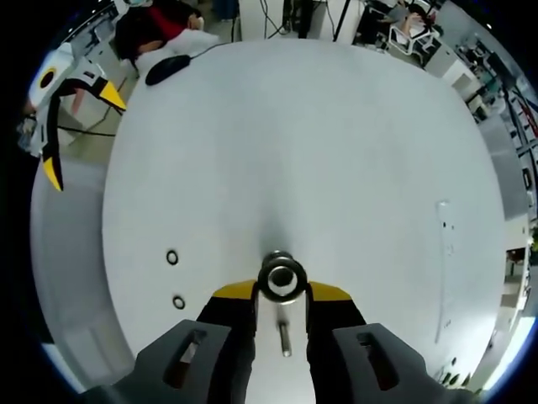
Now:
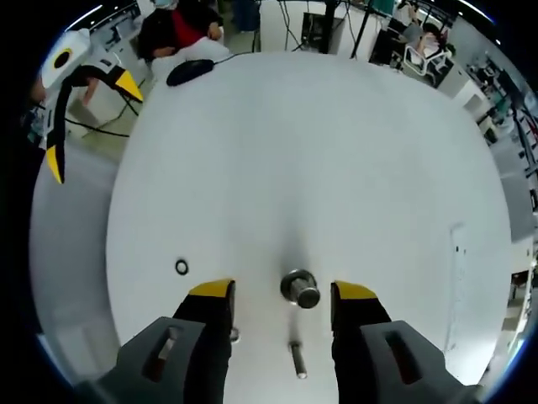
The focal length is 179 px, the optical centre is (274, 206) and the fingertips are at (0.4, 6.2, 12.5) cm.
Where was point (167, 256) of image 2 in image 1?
[159, 248]
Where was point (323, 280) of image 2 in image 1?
[306, 264]
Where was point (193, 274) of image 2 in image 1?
[183, 265]
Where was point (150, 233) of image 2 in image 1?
[142, 228]
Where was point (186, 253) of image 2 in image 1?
[176, 245]
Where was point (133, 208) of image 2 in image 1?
[124, 206]
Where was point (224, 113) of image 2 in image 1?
[202, 107]
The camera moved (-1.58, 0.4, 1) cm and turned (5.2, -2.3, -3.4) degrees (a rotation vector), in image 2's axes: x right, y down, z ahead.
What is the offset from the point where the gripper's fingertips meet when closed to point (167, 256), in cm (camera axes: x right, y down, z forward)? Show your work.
Same point in image 1: (159, 248)
Lens distortion: too large to triangulate
Estimated depth ≈ 18.4 cm
Right of the camera ≈ -13.0 cm
Down from the camera ≈ 6.1 cm
From the fingertips = (right, down, depth) - fingertips = (-13.0, 6.1, 18.4) - (0.4, 6.2, 12.5) = (-13.4, -0.1, 5.9) cm
Between the fingers? no
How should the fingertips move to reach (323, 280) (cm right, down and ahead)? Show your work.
Same point in image 1: (306, 264)
Lens distortion: too large to triangulate
Estimated depth ≈ 17.9 cm
Right of the camera ≈ 5.3 cm
Down from the camera ≈ 8.2 cm
From the fingertips = (right, down, depth) - fingertips = (5.3, 8.2, 17.9) - (0.4, 6.2, 12.5) = (4.9, 2.0, 5.4) cm
Between the fingers? no
